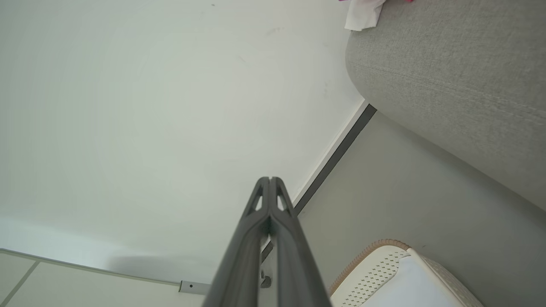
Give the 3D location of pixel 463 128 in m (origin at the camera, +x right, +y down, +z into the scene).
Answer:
(0.189, -0.040, 0.196)

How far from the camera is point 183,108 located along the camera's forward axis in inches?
25.08

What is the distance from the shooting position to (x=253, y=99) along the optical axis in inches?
25.49

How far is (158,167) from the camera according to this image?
0.74m

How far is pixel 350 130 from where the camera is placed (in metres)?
0.73

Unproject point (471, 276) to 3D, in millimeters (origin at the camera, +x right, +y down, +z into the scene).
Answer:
(367, 197, 358)

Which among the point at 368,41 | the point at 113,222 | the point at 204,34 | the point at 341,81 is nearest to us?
the point at 368,41

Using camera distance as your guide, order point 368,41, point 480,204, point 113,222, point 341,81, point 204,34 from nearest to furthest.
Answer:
point 368,41 < point 480,204 < point 204,34 < point 341,81 < point 113,222

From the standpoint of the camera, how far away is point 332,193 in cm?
79.0

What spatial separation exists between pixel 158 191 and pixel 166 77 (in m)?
0.42

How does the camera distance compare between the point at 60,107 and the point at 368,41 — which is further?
the point at 60,107

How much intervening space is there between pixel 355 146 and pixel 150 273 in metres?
1.15

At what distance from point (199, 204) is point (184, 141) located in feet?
0.92

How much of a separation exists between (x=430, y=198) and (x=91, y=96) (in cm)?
93.7

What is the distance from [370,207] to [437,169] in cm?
20.0

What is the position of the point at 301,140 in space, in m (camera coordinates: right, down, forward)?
(0.107, -0.104, 0.744)

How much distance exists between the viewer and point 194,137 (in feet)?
2.28

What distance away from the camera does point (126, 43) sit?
529mm

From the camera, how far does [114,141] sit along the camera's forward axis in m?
0.67

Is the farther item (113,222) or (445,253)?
(113,222)

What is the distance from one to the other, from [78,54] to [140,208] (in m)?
0.55

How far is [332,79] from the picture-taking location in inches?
25.26

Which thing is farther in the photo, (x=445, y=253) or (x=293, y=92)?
(x=293, y=92)
